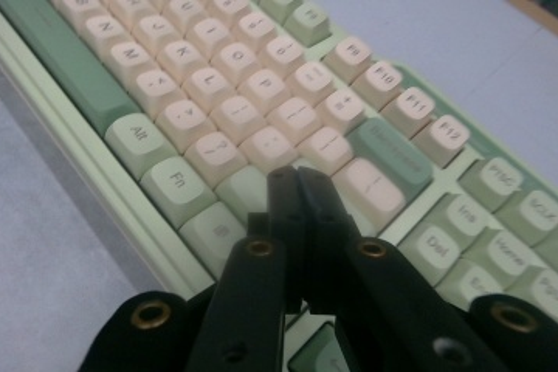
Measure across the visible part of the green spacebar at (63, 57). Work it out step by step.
True span ≈ 1.6 cm
Edge pixels: (49, 69), (81, 43)
Span in the image = sqrt((81 - 49)^2 + (69 - 43)^2) = 41 px
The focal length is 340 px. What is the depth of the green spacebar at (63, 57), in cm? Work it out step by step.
Distance from the camera = focal length * true span / span in the image = 340 * 1.6 / 41 = 13.3 cm
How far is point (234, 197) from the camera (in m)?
0.116
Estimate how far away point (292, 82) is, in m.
0.146
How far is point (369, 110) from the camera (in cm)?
15.1
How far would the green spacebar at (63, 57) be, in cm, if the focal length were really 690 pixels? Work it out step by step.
Distance from the camera = focal length * true span / span in the image = 690 * 1.6 / 41 = 26.9 cm
